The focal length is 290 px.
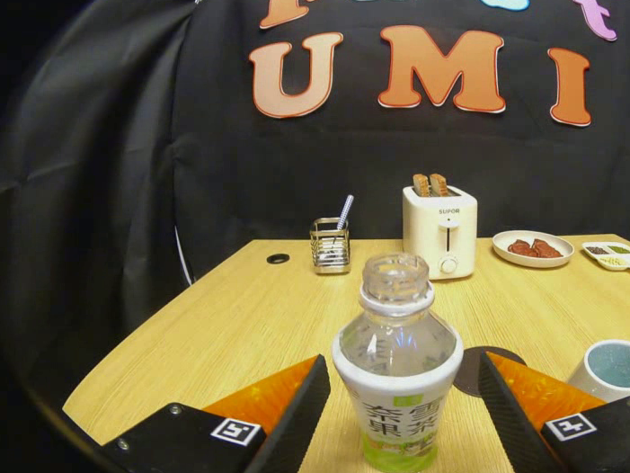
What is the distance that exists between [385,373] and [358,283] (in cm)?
40.5

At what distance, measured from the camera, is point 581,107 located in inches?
20.48

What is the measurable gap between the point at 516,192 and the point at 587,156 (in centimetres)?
29.4

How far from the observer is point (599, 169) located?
55.8 cm

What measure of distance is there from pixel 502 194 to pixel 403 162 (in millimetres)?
296

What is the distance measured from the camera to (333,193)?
2.633ft

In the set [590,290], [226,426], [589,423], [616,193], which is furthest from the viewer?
[616,193]

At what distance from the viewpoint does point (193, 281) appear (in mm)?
954

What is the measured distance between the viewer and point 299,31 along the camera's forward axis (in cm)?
68.4

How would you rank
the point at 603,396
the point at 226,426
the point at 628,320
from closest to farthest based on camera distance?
the point at 226,426 → the point at 603,396 → the point at 628,320

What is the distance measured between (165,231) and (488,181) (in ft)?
3.193

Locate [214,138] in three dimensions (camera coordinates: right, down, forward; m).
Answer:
(-0.336, -0.338, 0.848)

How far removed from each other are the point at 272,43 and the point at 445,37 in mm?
508

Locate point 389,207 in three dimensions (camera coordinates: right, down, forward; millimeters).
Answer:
(198, -91, 772)

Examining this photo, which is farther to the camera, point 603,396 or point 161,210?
point 161,210

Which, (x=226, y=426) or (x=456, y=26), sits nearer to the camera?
(x=226, y=426)

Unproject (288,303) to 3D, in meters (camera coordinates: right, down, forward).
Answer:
(-0.049, 0.124, 0.477)

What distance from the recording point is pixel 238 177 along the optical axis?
2.860ft

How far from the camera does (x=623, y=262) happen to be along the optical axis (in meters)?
0.373

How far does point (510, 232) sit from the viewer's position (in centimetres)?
60.7

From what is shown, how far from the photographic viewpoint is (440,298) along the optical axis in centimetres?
42.8

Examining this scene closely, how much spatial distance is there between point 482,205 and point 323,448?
74.8 cm

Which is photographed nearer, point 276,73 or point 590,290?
point 590,290
